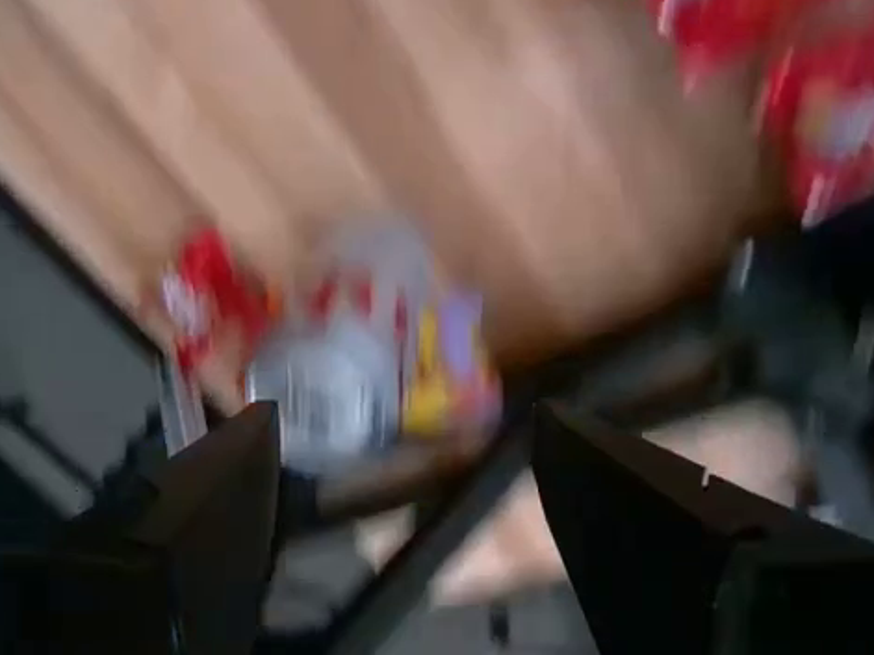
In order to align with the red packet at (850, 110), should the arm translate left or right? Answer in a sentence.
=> The red packet at (850, 110) is positioned to the gripper's right.
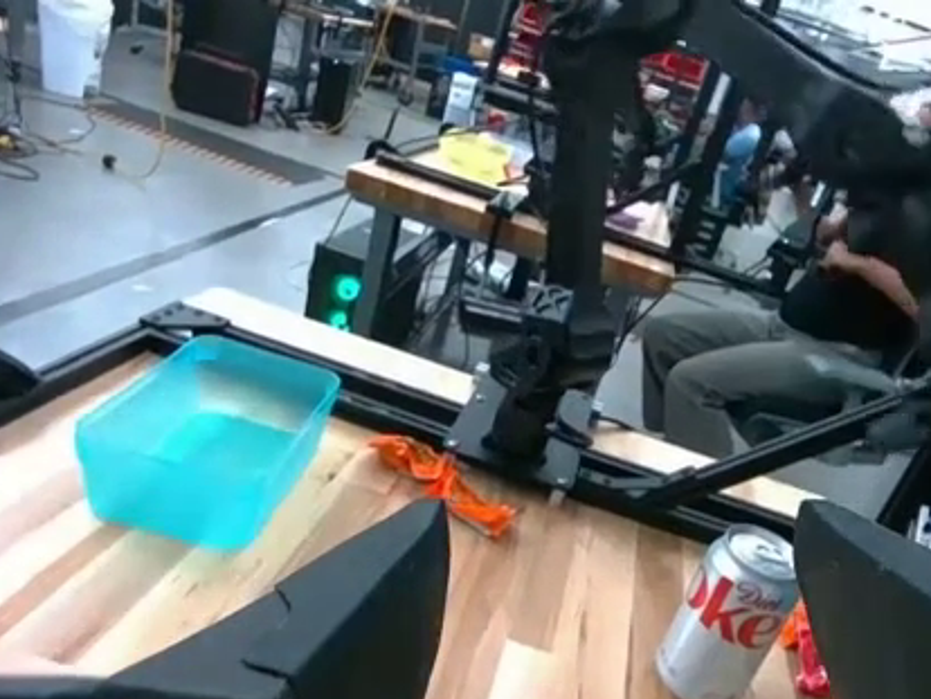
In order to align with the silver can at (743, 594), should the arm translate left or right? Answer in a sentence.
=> The silver can at (743, 594) is positioned to the gripper's right.
